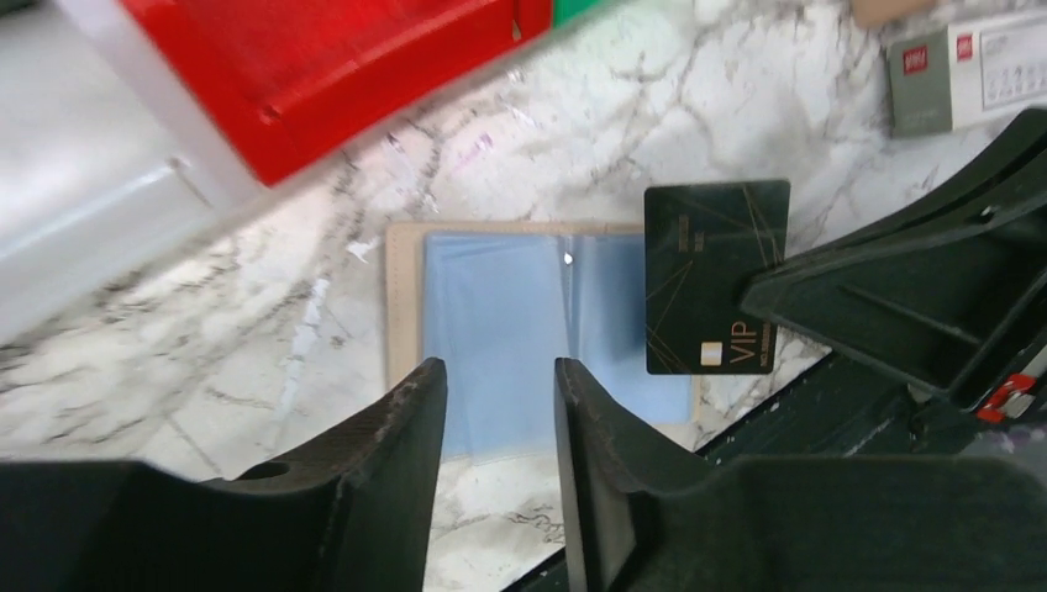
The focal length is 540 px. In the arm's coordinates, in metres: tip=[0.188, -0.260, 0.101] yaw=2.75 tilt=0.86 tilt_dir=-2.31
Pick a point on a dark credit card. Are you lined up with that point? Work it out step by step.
Dark credit card: pixel (714, 225)
Where the gripper would land if it went straight down: (437, 331)
Error right in the image ≈ 0.096 m
Error up in the image ≈ 0.044 m
Image right, in the arm's axes = (cos(yaw), sin(yaw)) = (cos(2.75), sin(2.75)) = (-0.924, 0.382)
Image up, in the arm's axes = (-sin(yaw), cos(yaw)) = (-0.382, -0.924)
Move = error right * image right + error up * image up = 0.096 * (-0.924, 0.382) + 0.044 * (-0.382, -0.924) = (-0.106, -0.004) m
New position = tip + move = (0.188, -0.260) + (-0.106, -0.004) = (0.082, -0.264) m
Length of the move = sqrt((-0.106)^2 + (-0.004)^2) = 0.106 m
Lined up (within 0.02 m)? 0.106 >= 0.02, so no
